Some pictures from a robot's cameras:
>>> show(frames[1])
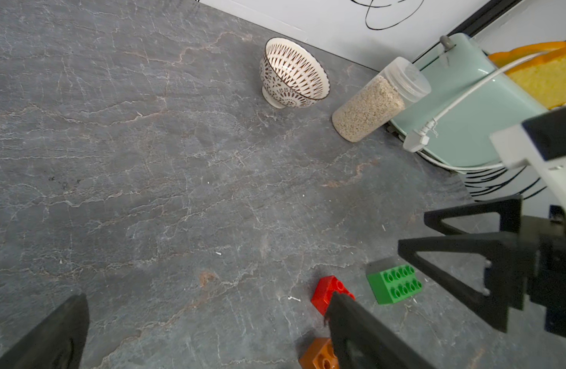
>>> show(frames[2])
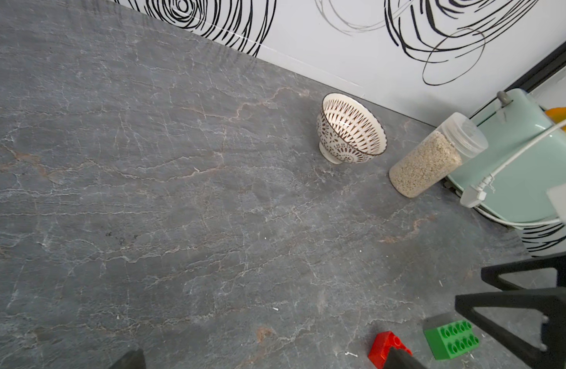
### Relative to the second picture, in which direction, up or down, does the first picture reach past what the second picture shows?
Down.

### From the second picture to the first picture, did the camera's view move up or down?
Down.

